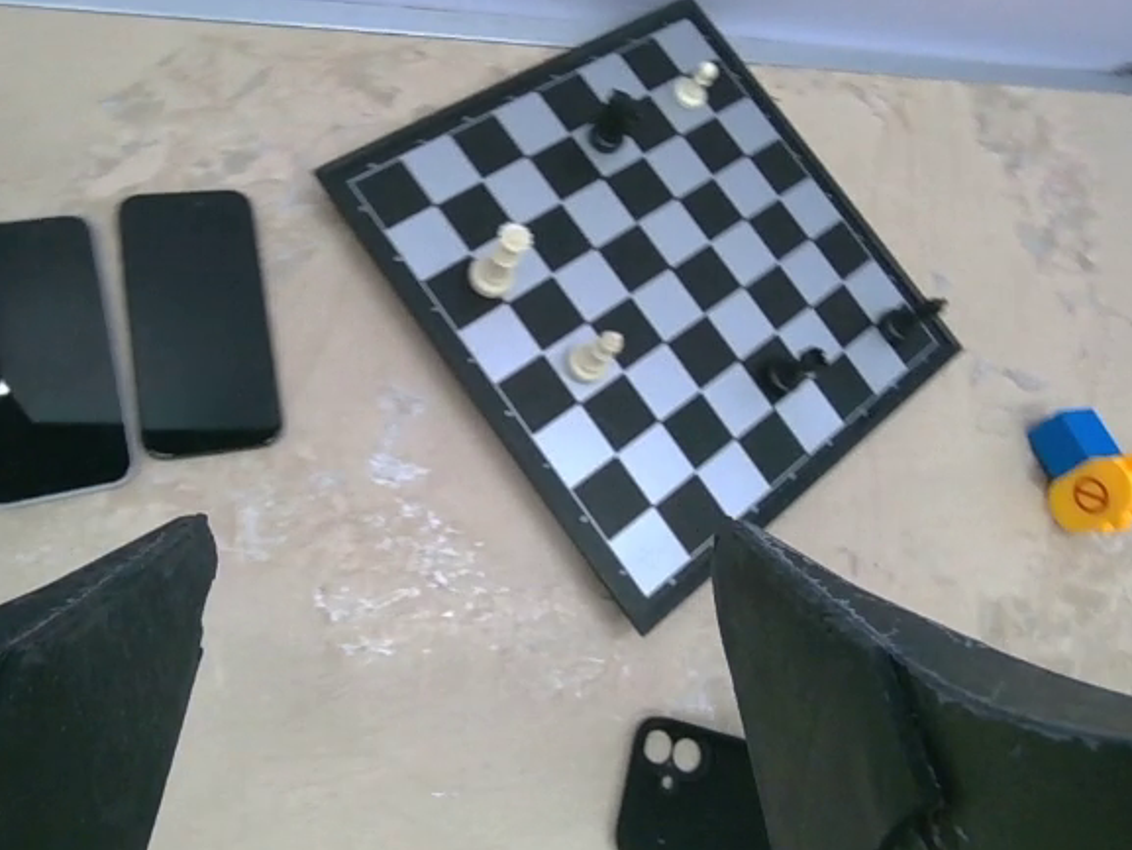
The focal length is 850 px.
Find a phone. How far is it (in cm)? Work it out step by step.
Location: (208, 395)
Edges: (185, 193), (214, 453)
Size in pixels = sqrt((214 - 185)**2 + (453 - 193)**2) = 262 px
True size ~ 14.6 cm
Depth = focal length * true size / size in pixels = 850 * 14.6 / 262 = 47.4 cm
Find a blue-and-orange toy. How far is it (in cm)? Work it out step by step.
Location: (1109, 487)
Edges: (1081, 409), (1119, 529)
Size in pixels = sqrt((1119 - 1081)**2 + (529 - 409)**2) = 126 px
True size ~ 8.2 cm
Depth = focal length * true size / size in pixels = 850 * 8.2 / 126 = 55.3 cm
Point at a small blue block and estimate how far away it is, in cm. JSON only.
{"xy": [1068, 438], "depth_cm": 56.7}
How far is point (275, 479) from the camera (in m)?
0.438
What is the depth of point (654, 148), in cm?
54.7
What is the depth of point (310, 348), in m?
0.464
